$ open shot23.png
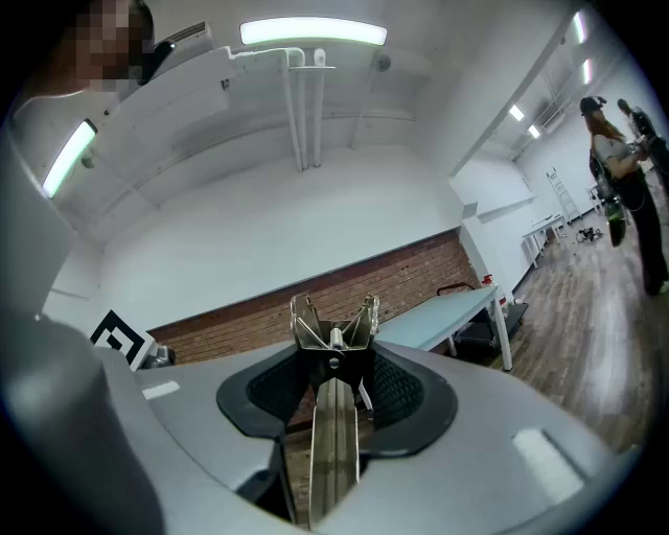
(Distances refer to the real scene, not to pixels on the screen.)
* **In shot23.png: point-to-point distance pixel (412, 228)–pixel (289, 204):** 1.34 meters
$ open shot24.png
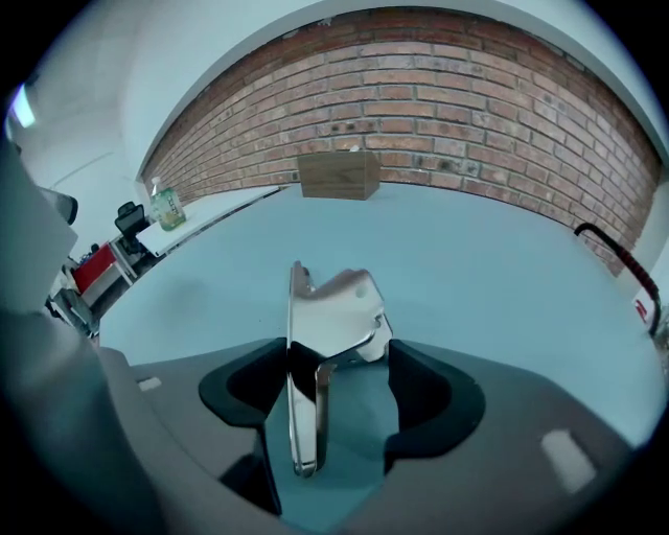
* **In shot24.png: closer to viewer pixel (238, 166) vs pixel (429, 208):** pixel (429, 208)
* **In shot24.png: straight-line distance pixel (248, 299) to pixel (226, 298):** 0.03 meters
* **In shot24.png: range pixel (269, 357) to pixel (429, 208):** 0.37 meters
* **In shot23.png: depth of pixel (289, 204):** 1.51 meters
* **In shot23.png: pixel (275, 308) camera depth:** 1.35 meters
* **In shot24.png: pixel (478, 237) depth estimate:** 0.20 meters
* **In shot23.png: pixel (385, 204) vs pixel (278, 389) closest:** pixel (278, 389)
